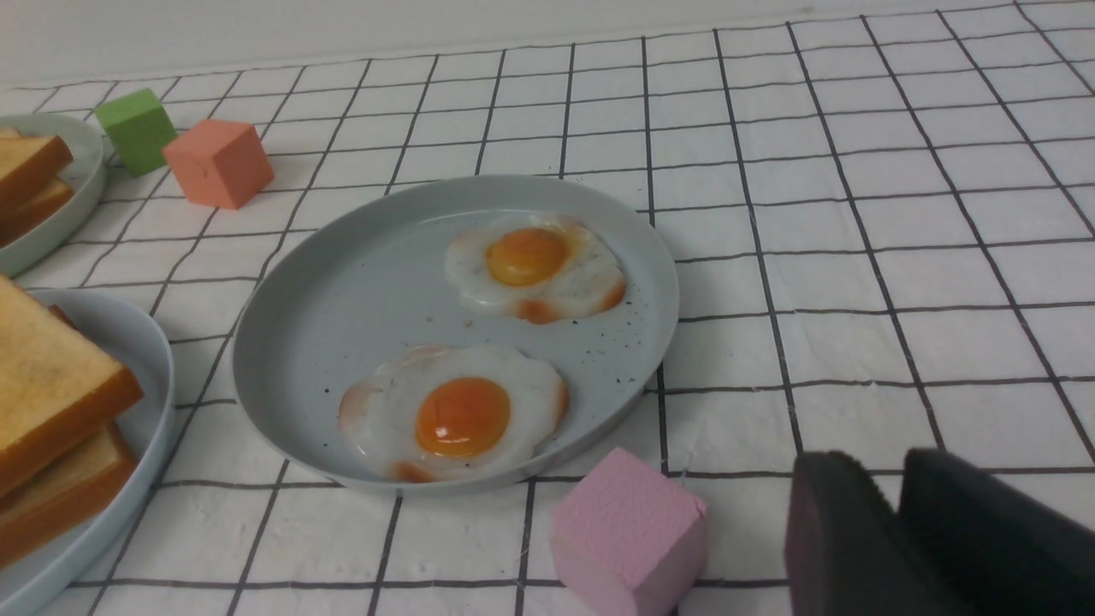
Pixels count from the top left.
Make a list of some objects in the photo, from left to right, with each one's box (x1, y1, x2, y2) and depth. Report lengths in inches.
gray round plate: [0, 290, 178, 616]; 13.8 in
gray round plate: [0, 114, 105, 277]; 18.4 in
toasted bread slice: [0, 275, 144, 495]; 11.2 in
toasted bread slice: [0, 136, 73, 211]; 16.9 in
toasted bread slice: [0, 422, 137, 568]; 11.0 in
green cube: [94, 88, 177, 176]; 18.2 in
orange cube: [163, 120, 274, 210]; 16.4 in
gray round plate: [232, 176, 679, 495]; 14.5 in
fried egg: [338, 345, 569, 483]; 11.6 in
fried egg: [445, 213, 626, 324]; 13.8 in
pink cube: [549, 447, 707, 616]; 8.6 in

